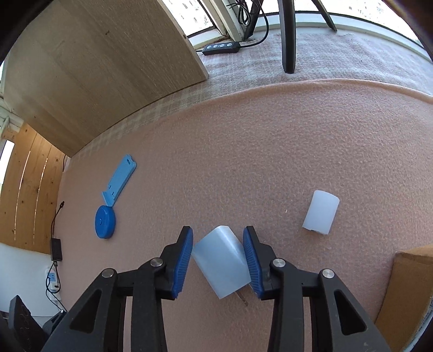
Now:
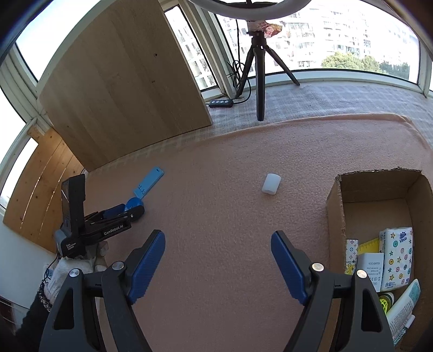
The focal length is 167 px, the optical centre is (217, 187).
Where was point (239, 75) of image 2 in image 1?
[247, 7]
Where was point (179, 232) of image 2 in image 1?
hidden
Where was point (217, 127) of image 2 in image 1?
[215, 82]
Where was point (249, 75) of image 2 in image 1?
[261, 12]
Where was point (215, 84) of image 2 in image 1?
[211, 24]
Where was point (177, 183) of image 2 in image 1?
[152, 186]
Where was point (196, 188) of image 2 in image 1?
[180, 201]
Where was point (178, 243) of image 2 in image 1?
hidden
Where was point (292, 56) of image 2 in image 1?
out of view
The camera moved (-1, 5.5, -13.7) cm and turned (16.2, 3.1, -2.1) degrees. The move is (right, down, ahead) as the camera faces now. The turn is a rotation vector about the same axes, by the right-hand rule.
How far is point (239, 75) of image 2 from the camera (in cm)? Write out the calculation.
Same point in image 1: (247, 7)
Lens distortion: too large to triangulate
Depth ≈ 33.7 cm
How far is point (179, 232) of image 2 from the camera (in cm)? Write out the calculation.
Same point in image 1: hidden, so can't triangulate
Depth ≈ 25.4 cm
